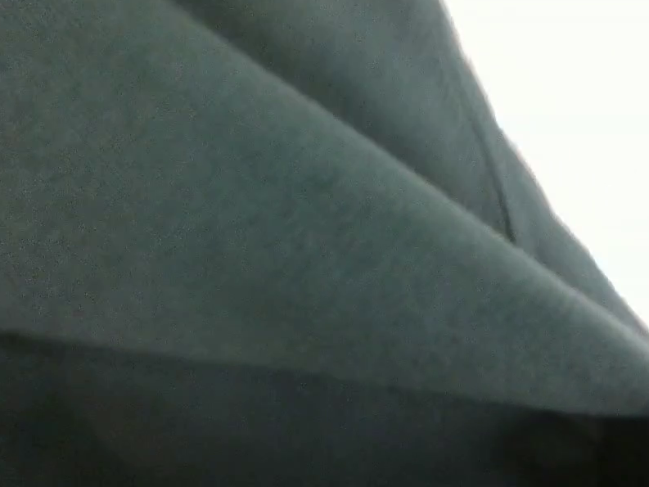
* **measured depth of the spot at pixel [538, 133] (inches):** 7
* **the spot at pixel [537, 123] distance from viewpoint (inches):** 7
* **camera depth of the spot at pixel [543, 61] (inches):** 7
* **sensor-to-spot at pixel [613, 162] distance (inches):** 7
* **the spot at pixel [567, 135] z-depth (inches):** 7
